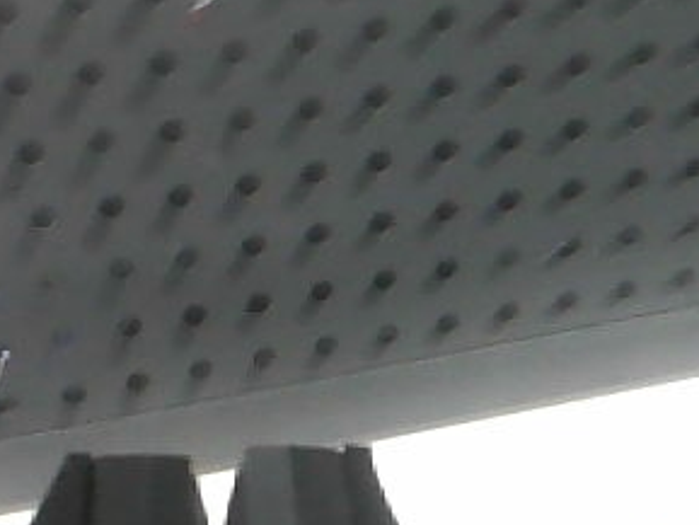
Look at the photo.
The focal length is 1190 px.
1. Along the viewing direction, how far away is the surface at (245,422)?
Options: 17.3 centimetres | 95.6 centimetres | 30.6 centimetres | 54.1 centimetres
30.6 centimetres
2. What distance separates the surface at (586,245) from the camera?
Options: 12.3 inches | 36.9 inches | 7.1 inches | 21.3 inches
12.3 inches
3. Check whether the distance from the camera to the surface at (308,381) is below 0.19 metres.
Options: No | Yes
No
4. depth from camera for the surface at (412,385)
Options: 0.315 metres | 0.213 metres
0.315 metres
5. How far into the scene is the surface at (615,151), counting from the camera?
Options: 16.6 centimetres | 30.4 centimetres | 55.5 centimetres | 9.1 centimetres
30.4 centimetres
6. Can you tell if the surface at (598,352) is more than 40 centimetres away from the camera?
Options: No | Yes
No
